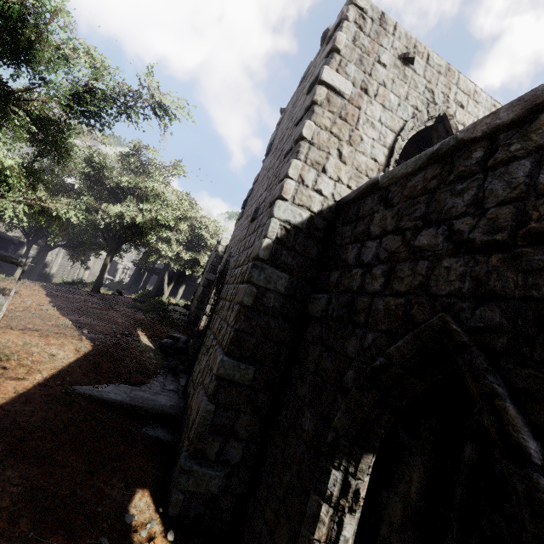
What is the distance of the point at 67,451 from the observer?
425cm

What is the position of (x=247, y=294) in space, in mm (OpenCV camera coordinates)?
(-409, 381, 4598)

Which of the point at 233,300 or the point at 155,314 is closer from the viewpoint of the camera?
the point at 233,300

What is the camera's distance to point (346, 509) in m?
2.77

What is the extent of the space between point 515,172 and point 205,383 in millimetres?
5235

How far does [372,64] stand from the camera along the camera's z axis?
5.79 metres

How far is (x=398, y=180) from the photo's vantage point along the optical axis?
3.77m

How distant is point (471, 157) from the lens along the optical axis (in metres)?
2.76

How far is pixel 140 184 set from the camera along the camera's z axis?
12.6 m

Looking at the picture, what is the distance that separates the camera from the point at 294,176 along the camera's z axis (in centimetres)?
499

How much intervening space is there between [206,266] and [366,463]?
16.9m

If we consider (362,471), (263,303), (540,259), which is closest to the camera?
(540,259)

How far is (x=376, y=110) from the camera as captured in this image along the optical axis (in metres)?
5.76

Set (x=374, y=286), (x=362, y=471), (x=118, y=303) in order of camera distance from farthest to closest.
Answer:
1. (x=118, y=303)
2. (x=374, y=286)
3. (x=362, y=471)

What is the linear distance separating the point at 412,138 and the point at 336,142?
4.13 m

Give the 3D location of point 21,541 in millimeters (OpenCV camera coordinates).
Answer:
(-2795, 3013, 3037)

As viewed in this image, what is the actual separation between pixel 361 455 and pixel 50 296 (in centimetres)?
1315

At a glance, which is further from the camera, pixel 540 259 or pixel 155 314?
pixel 155 314

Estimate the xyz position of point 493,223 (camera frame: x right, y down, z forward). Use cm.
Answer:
(187, -40, 229)

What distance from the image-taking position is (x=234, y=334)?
4.59 m

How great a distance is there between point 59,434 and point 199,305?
33.8 ft

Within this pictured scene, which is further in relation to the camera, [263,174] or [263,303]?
[263,174]

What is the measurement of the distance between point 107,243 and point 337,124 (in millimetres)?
15256
